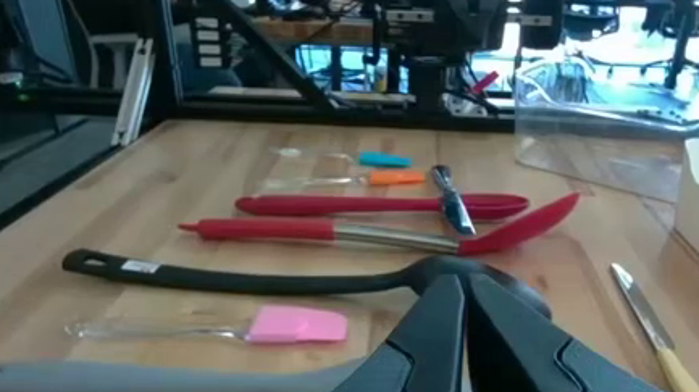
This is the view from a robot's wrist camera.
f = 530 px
Q1. Is the gripper's horizontal pixel coordinate smaller or larger than the black handle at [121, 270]'s, when x is measured from the right edge of the camera image?
a: smaller
b: larger
A1. a

Q2. If someone looks at a mirrored copy of this photo, which side, left or right, should they search for the black handle?
a: left
b: right
A2. b

